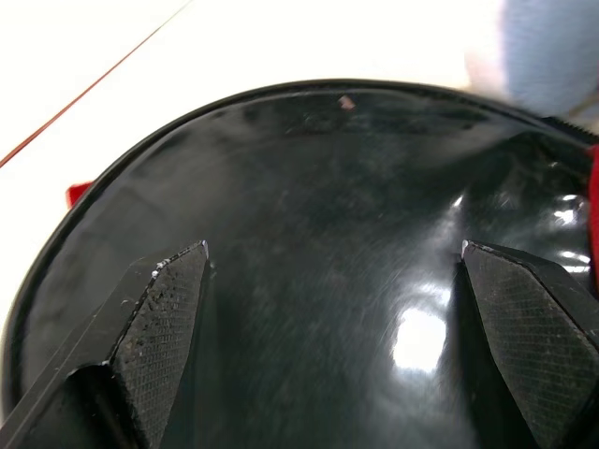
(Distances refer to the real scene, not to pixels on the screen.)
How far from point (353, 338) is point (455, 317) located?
0.03 meters

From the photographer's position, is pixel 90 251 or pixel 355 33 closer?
pixel 90 251

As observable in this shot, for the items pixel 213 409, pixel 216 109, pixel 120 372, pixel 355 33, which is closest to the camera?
pixel 120 372

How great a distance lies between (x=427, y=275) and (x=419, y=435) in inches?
1.53

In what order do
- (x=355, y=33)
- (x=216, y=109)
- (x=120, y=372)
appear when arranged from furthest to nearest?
(x=355, y=33), (x=216, y=109), (x=120, y=372)

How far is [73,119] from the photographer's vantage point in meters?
0.18

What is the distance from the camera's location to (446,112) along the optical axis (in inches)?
5.55

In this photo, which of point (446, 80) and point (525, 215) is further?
point (446, 80)

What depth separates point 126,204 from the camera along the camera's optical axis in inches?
4.77

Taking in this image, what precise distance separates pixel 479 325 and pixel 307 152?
8.1 cm

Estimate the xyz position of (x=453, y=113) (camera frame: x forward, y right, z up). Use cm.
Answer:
(14.0, 5.9, 4.3)

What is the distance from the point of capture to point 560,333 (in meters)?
0.06

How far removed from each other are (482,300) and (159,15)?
0.27 metres

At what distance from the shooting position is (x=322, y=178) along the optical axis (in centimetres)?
12.9

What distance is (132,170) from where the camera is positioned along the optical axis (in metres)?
0.13

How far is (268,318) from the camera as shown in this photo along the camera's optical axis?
9.8 centimetres

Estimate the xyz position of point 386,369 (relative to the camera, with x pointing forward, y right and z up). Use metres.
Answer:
(0.090, 0.021, -0.035)

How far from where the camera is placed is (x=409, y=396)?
0.09 m

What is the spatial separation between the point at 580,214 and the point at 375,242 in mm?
62

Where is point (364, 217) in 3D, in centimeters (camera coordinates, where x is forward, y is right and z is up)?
(11.7, 2.0, 0.3)

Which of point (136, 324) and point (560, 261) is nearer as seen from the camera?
point (136, 324)

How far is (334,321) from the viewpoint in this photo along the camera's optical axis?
0.10 meters

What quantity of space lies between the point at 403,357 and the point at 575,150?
92mm
